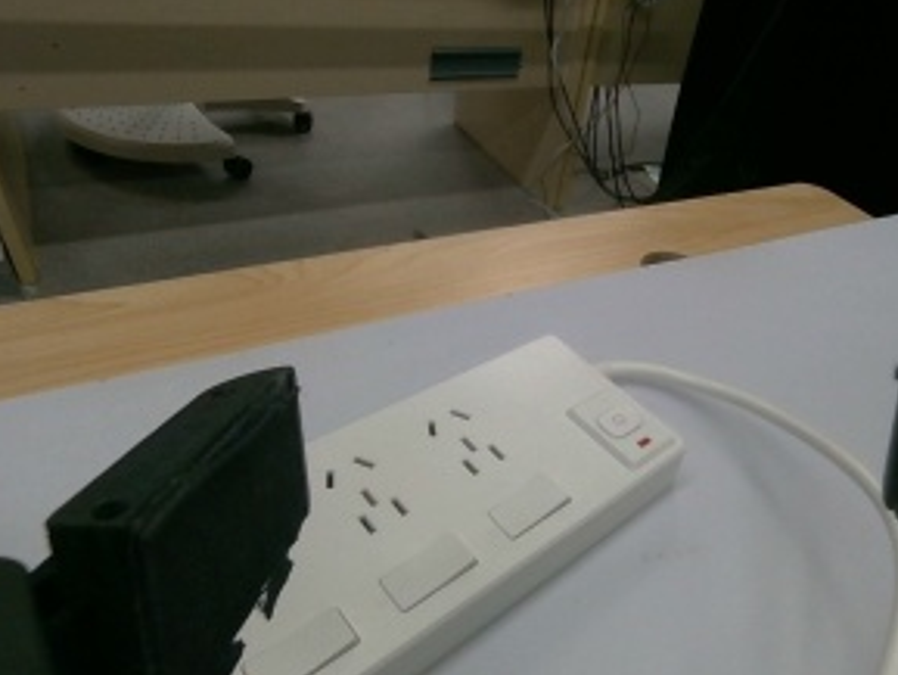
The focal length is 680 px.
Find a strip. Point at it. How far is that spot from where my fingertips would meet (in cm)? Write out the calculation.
Where the fingertips would meet: at (583, 399), depth ≈ 11.4 cm
Strip: at (458, 508), depth ≈ 23.6 cm
Forward = object depth - fingertip depth = 23.6 - 11.4 = 12.2 cm
Right of the fingertips ≈ -3.3 cm
Down from the fingertips ≈ 4.6 cm
Total distance = √(forward² + right² + down²) = √(12.2² + (-3.3)² + 4.6²) = 13.4 cm
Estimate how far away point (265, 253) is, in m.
1.46
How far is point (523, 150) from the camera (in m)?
1.82
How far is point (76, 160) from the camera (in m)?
1.63
